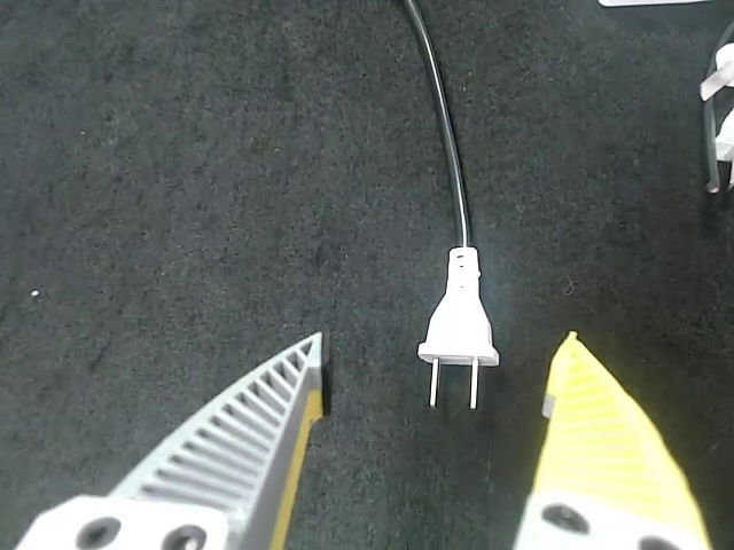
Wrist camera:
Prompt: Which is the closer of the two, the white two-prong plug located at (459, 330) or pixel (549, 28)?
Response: the white two-prong plug located at (459, 330)

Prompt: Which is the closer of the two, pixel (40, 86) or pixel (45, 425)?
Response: pixel (45, 425)

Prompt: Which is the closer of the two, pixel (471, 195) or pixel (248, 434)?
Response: pixel (248, 434)

